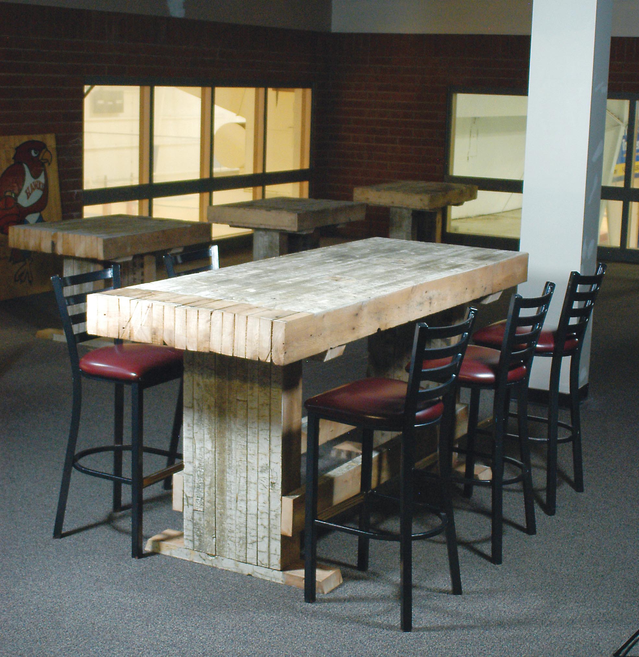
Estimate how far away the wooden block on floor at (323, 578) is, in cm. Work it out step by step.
Edges: (283, 571), (341, 583)
True size ~ 19.5 cm
Size in the image = sqrt((341 - 283)**2 + (583 - 571)**2) = 59 px
Focal length ~ 950 px
Depth = focal length * true size / size in the image = 950 * 19.5 / 59 = 314.0 cm
